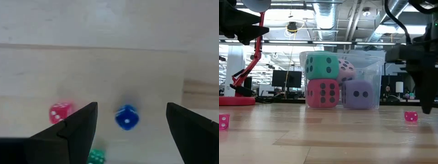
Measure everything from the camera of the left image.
How far apart, point to point, are point <25, 61> and the small red die located at <60, 112>? Tell me briefly. -> About 5.0 cm apart.
In this picture, how far from the camera is the small red die located at <60, 112>? Answer in a sentence. -> It's 11.3 cm away.
What's the z-distance of the small blue plastic die located at <127, 117> from the camera? Tell me briefly. -> Roughly 10.9 cm from the viewpoint.
what is distance of point <182, 88> to the camera
Answer in a sentence. -> The depth is 11.0 cm.
Depth of point <216, 66> from the viewer? Tell me briefly. -> Approximately 10.4 cm.
